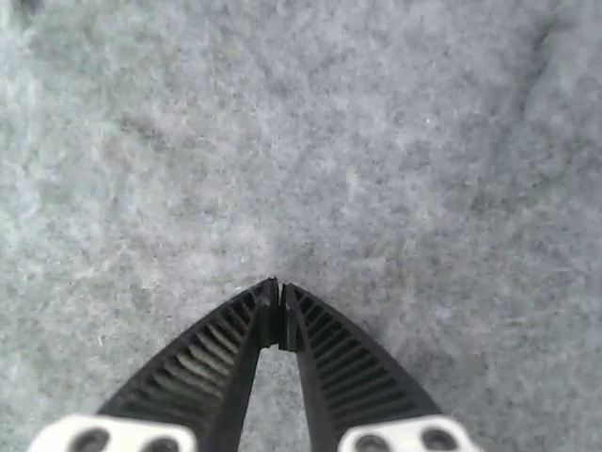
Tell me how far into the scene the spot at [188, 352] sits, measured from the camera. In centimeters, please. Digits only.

9.8

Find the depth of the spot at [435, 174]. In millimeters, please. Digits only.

130

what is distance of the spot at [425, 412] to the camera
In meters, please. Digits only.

0.083

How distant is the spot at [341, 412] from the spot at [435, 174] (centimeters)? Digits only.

7.7

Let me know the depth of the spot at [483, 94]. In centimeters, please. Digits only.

12.9

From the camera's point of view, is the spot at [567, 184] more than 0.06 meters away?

yes

